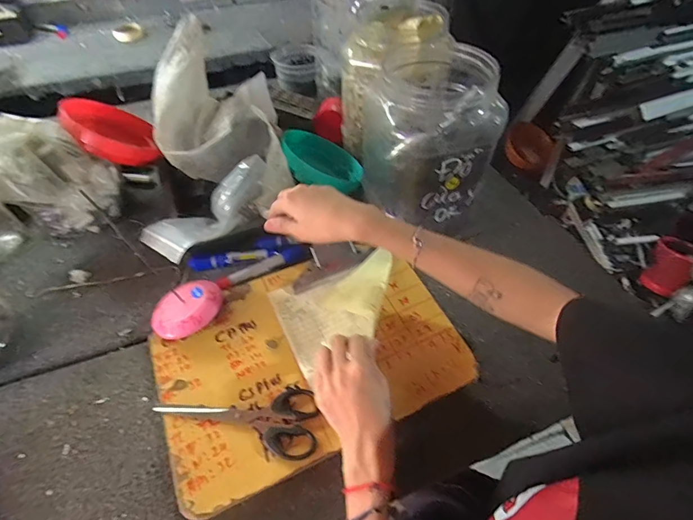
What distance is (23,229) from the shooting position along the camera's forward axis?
1.894 feet

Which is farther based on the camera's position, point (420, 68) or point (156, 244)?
point (420, 68)

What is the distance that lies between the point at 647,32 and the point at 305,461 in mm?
1609

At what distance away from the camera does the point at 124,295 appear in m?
0.512

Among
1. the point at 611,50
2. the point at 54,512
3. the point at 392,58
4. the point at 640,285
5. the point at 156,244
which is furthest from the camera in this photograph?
the point at 640,285

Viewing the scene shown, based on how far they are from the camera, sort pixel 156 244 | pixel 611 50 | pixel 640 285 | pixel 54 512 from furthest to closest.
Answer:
pixel 640 285 → pixel 611 50 → pixel 156 244 → pixel 54 512

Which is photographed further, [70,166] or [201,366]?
[70,166]

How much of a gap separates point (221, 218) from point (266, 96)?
23.2cm

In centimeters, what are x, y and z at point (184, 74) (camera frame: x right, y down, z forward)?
(-23.3, -26.7, 55.8)

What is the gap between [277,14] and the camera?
1242mm

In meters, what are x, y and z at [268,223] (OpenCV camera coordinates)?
(-0.093, -0.043, 0.462)

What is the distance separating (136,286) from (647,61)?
155.4cm

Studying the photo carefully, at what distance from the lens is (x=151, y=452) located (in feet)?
1.291

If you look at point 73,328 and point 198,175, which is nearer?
point 73,328

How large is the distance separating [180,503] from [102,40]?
1.447 meters

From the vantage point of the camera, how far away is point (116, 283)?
20.66 inches

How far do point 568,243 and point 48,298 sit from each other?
71.4cm

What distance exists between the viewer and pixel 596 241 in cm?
151.1

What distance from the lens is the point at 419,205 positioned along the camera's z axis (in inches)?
20.03

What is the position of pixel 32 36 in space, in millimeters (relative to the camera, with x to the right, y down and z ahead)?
(-985, -701, 1217)

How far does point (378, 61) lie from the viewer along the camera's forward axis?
1.811 ft

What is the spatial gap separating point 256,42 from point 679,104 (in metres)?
1.521

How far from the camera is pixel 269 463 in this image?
15.07 inches
